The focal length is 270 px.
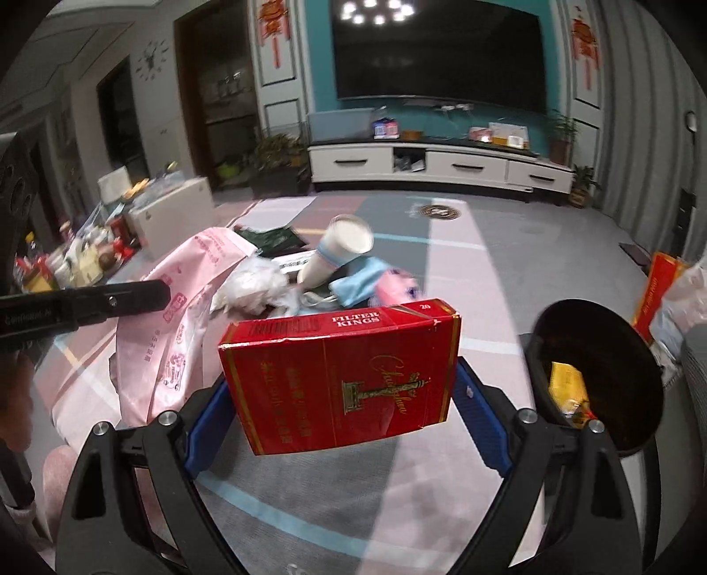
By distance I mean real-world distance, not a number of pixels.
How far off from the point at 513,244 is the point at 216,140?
10.808ft

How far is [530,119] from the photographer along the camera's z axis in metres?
1.486

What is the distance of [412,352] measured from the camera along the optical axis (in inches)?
3.87

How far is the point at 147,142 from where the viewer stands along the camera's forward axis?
7.163ft

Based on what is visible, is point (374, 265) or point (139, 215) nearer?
point (374, 265)

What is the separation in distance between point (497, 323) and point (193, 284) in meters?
0.293

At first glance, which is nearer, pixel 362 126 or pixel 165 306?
pixel 165 306

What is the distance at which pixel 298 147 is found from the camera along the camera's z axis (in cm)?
189.8

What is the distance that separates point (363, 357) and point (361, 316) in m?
0.017

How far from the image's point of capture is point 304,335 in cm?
9.0

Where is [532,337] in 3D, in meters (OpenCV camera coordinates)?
(0.189, 0.051, 0.233)

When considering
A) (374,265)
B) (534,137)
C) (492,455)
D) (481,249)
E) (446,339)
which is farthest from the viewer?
(534,137)

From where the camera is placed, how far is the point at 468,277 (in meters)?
0.344

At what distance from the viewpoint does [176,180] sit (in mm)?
478

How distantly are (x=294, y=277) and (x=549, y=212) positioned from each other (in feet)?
6.495

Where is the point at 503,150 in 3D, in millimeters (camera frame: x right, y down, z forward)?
(1086, -971, 1529)

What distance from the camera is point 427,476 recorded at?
0.160 meters

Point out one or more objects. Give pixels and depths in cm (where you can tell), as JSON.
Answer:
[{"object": "red cardboard cigarette pack", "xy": [340, 376], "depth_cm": 9.5}, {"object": "black round bin", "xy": [595, 376]}]
